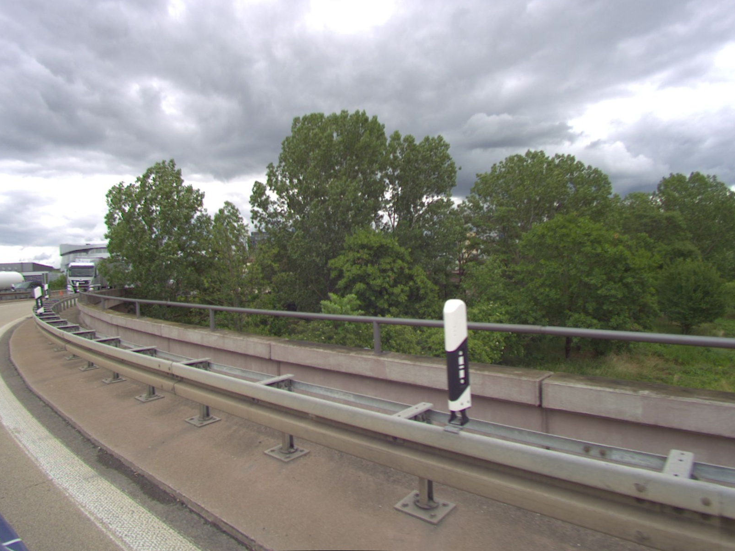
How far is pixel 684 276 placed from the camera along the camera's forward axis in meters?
49.1

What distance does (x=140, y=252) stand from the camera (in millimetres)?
36029

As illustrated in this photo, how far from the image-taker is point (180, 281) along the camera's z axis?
3681 cm

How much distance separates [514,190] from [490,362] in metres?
35.5

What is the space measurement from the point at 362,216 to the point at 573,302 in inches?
729

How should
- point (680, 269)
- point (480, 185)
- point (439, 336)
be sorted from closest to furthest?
1. point (439, 336)
2. point (680, 269)
3. point (480, 185)

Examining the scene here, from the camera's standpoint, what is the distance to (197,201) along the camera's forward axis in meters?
42.1

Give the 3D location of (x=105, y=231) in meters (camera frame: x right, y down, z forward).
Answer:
(-23.00, -3.74, 38.87)

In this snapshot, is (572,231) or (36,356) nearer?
(36,356)

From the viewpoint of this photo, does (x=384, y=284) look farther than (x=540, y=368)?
No

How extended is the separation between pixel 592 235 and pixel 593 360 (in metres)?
12.1

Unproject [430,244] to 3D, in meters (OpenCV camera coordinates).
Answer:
(6.29, -2.99, 46.67)

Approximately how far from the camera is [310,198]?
4386 centimetres

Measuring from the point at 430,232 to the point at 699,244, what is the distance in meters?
50.2

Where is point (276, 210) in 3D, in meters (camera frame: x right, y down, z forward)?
(-8.62, -5.96, 42.61)

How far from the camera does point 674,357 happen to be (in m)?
40.4

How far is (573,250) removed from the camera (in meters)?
34.1

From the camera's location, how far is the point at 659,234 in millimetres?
67065

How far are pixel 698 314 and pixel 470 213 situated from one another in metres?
26.0

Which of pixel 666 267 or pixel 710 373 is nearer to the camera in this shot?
pixel 710 373

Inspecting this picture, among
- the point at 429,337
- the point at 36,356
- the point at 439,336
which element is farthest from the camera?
the point at 429,337

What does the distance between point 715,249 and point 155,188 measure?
79416 millimetres

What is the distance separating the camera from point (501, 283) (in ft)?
140
